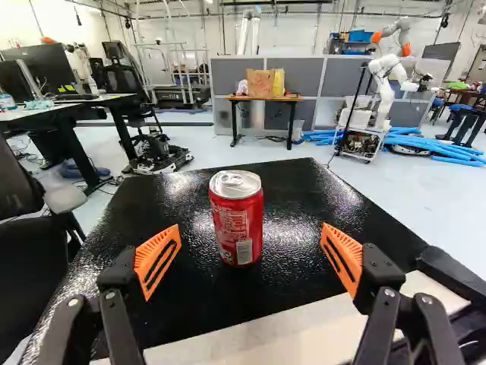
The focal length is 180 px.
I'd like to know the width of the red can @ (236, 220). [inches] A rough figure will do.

Roughly 2 in.

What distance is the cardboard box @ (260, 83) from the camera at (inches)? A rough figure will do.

About 87 in from the camera.

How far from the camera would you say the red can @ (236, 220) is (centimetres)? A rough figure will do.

The camera is 18 cm from the red can @ (236, 220).

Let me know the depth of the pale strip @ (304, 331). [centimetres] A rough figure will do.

Maybe 16 cm.

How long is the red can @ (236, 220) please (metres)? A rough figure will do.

0.11 m, roughly.

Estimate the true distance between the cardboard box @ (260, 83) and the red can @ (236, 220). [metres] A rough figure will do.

roughly 2.42 m

